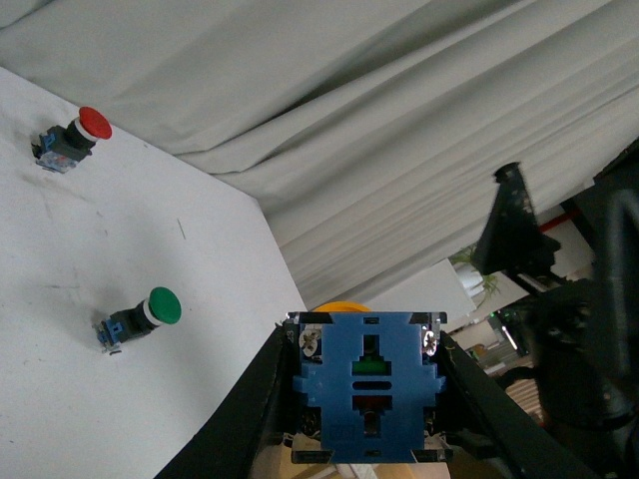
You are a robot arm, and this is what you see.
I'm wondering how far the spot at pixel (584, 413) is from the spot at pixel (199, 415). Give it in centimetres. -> About 37.3 cm.
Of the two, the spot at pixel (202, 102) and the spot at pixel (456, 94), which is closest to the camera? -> The spot at pixel (202, 102).
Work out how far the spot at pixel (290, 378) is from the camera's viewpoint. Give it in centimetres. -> About 8.4 cm.
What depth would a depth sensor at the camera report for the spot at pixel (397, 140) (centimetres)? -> About 92.7 cm.
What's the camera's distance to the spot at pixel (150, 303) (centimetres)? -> About 35.8 cm.
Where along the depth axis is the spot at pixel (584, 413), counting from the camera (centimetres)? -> About 21.6 cm.
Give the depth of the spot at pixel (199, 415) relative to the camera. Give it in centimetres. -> About 44.2 cm.
